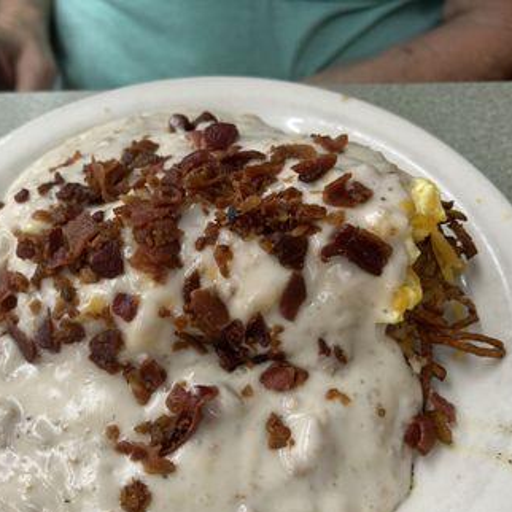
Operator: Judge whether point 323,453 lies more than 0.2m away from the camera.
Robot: Yes
